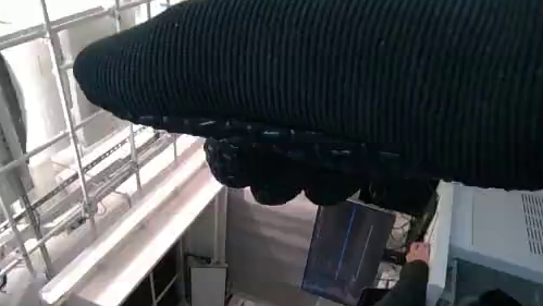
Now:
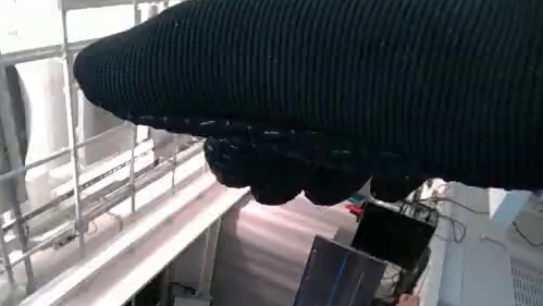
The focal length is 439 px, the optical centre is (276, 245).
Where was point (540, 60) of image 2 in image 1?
on the gripper
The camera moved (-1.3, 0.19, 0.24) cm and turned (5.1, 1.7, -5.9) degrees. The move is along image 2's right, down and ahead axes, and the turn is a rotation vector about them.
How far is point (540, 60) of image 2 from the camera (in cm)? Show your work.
Same point in image 1: it moves with the camera, so can't triangulate
Estimated depth ≈ 5.6 cm
